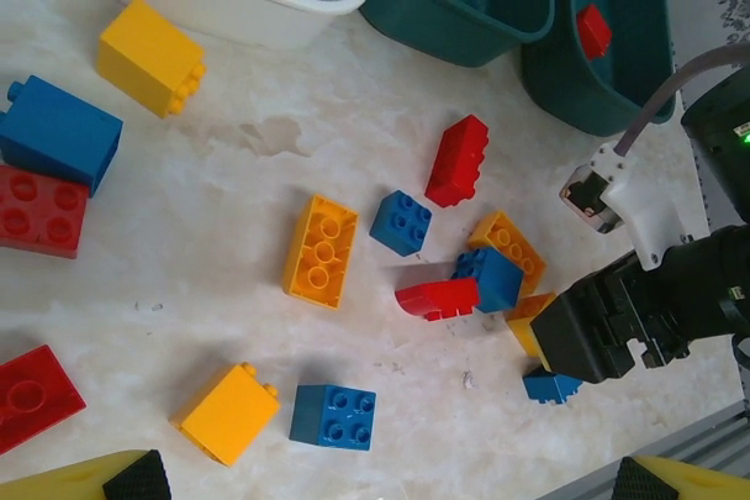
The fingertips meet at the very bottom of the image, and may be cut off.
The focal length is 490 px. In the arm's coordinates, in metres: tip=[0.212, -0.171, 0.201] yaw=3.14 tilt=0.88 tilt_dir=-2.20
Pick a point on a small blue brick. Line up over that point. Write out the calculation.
Small blue brick: at (56, 135)
Going straight down, the gripper lands at: (189, 436)
Offset right in the image ≈ -0.068 m
Offset up in the image ≈ 0.129 m
Image right, in the arm's axes = (cos(yaw), sin(yaw)) = (cos(3.14), sin(3.14)) = (-1.000, 0.002)
Image up, in the arm's axes = (-sin(yaw), cos(yaw)) = (-0.002, -1.000)
Move = offset right × image right + offset up × image up = -0.068 × (-1.000, 0.002) + 0.129 × (-0.002, -1.000) = (0.068, -0.129) m
Target = tip + move = (0.212, -0.171) + (0.068, -0.129) = (0.280, -0.300) m
Distance to move = √(0.068² + (-0.129)²) = 0.146 m
Already lined up (within 0.02 m)? 0.146 ≥ 0.02, so no
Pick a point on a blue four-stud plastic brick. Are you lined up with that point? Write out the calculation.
Blue four-stud plastic brick: at (333, 416)
Going straight down, the gripper lands at: (189, 436)
Offset right in the image ≈ 0.069 m
Offset up in the image ≈ 0.009 m
Image right, in the arm's axes = (cos(yaw), sin(yaw)) = (cos(3.14), sin(3.14)) = (-1.000, 0.002)
Image up, in the arm's axes = (-sin(yaw), cos(yaw)) = (-0.002, -1.000)
Move = offset right × image right + offset up × image up = 0.069 × (-1.000, 0.002) + 0.009 × (-0.002, -1.000) = (-0.069, -0.009) m
Target = tip + move = (0.212, -0.171) + (-0.069, -0.009) = (0.143, -0.180) m
Distance to move = √((-0.069)² + (-0.009)²) = 0.070 m
Lined up (within 0.02 m)? 0.070 ≥ 0.02, so no
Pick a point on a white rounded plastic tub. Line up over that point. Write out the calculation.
White rounded plastic tub: at (273, 24)
Going straight down, the gripper lands at: (189, 436)
Offset right in the image ≈ 0.021 m
Offset up in the image ≈ 0.222 m
Image right, in the arm's axes = (cos(yaw), sin(yaw)) = (cos(3.14), sin(3.14)) = (-1.000, 0.002)
Image up, in the arm's axes = (-sin(yaw), cos(yaw)) = (-0.002, -1.000)
Move = offset right × image right + offset up × image up = 0.021 × (-1.000, 0.002) + 0.222 × (-0.002, -1.000) = (-0.021, -0.222) m
Target = tip + move = (0.212, -0.171) + (-0.021, -0.222) = (0.191, -0.393) m
Distance to move = √((-0.021)² + (-0.222)²) = 0.223 m
Already lined up (within 0.02 m)? 0.223 ≥ 0.02, so no
